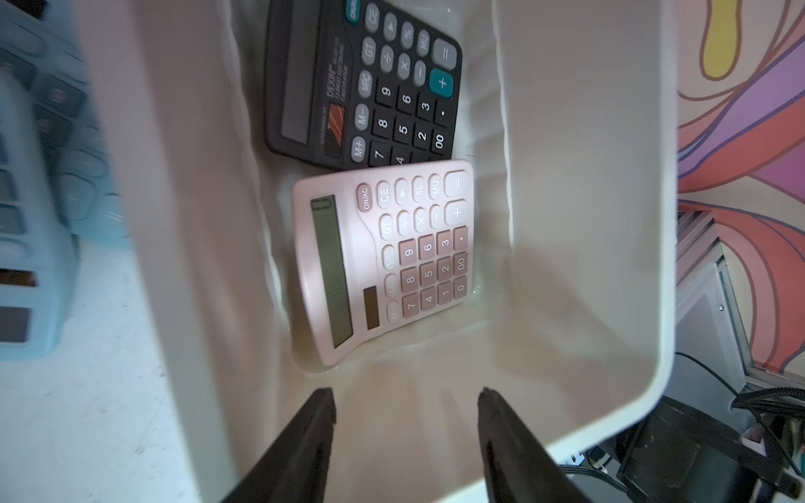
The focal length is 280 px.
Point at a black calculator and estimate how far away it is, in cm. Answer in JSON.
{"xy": [364, 68], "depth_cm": 19.4}
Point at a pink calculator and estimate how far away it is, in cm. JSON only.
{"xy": [384, 226], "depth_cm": 19.8}
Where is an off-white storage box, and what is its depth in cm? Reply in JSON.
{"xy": [554, 123], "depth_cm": 19.7}
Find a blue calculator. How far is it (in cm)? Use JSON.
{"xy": [71, 128], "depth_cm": 15.5}
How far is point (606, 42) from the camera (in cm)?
16.0
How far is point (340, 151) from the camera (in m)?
0.194
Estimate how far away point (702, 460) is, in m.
0.203
